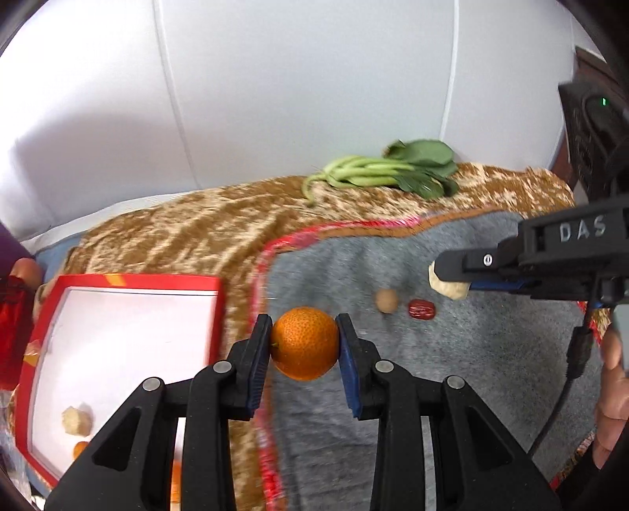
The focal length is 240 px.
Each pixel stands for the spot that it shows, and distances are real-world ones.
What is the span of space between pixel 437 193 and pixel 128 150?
17.91 inches

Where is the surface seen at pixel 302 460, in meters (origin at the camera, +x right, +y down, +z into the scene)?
(0.000, 0.141, 0.125)

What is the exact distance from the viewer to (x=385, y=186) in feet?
1.07

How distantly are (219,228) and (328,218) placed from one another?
0.13 meters

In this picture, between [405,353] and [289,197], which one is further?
[289,197]

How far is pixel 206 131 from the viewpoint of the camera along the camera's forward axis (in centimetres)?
28.2

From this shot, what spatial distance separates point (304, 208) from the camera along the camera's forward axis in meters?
0.29

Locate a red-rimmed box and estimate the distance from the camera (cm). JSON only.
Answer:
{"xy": [138, 281], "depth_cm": 21.4}

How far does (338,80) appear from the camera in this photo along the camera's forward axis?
0.25 m

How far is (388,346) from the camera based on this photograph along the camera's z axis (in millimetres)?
189

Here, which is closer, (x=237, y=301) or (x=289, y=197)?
(x=237, y=301)

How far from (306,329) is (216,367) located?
4.1cm

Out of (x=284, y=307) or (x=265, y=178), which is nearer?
(x=284, y=307)

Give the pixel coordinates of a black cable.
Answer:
(566, 389)

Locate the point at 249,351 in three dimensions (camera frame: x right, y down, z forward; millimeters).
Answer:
(-20, 36, 87)

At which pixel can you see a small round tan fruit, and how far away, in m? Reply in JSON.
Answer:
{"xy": [386, 301], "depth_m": 0.199}

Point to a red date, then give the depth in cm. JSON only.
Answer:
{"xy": [422, 309], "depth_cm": 19.6}

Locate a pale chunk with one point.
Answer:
(77, 421)

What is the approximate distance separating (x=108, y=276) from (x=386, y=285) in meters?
0.30

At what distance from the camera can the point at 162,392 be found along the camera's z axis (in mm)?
61

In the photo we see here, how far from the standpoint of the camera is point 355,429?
14.3cm

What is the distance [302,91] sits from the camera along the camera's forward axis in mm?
257

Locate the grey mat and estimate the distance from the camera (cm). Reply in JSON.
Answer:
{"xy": [485, 353], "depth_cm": 16.6}
